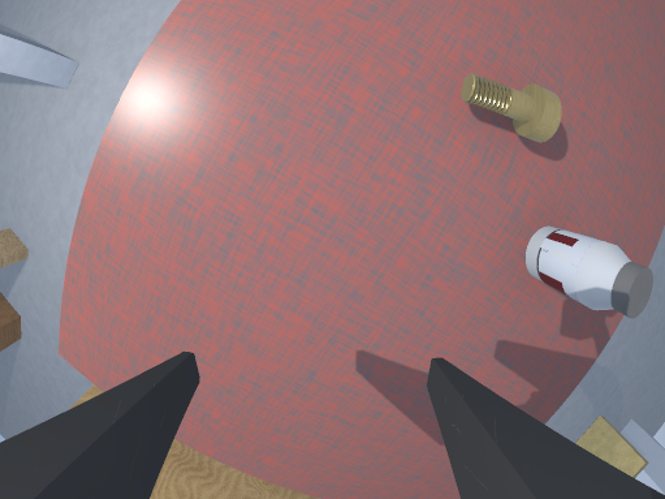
Q1. For the bolt @ (517, 104) and the point at (392, 71), which is farther from the camera?
A1. The point at (392, 71)

Q2. What distance separates the point at (171, 414) from the camera in centimetres?
A2. 8.7 centimetres

Q3. What's the camera-distance offset of the point at (660, 269) beyond the bottle @ (588, 271) in centimetres?
A3. 91.7 centimetres

Q4. Estimate how far from the lens the point at (564, 127) is. Measure in centimetres.
A4. 17.3 centimetres

Q5. What distance is the point at (372, 465) from the camera at in centimetres?
A5. 24.5 centimetres

Q6. which is deeper the point at (610, 54) or the point at (617, 344)
A6. The point at (617, 344)

Q7. How far would I have to move to get from the bolt @ (517, 104) to the bottle @ (588, 271) in a straight line in centimetres?
A7. 10.9 centimetres

